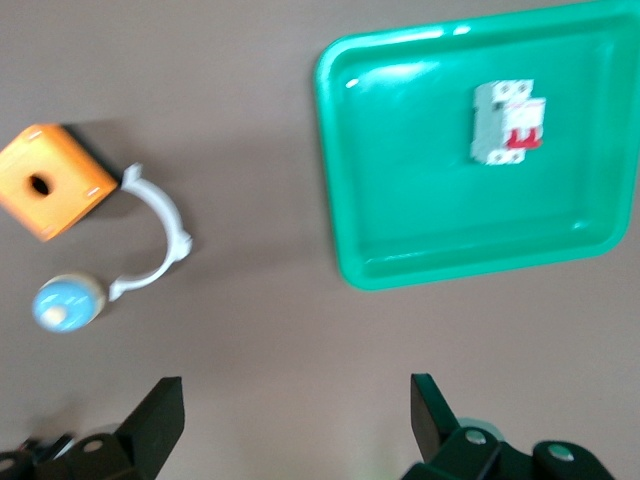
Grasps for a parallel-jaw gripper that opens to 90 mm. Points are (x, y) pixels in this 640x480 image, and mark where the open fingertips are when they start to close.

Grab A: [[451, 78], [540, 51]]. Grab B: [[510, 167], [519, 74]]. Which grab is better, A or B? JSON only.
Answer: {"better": "B", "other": "misses"}

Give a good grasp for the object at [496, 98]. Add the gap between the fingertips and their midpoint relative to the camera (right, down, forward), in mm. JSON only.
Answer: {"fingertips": [[465, 137], [550, 108]], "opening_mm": 87, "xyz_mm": [183, -117, 380]}

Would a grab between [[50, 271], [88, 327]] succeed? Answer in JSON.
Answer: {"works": true}

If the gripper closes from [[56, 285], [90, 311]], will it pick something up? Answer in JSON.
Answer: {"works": false, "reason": "too_narrow"}

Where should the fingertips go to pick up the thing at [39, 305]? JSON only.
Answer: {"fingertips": [[43, 273], [102, 322]]}

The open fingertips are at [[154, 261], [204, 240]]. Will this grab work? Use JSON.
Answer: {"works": false, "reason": "slips"}

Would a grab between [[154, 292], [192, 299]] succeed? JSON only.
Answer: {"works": false, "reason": "misses"}

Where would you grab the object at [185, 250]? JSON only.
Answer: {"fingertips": [[162, 240], [201, 249]]}

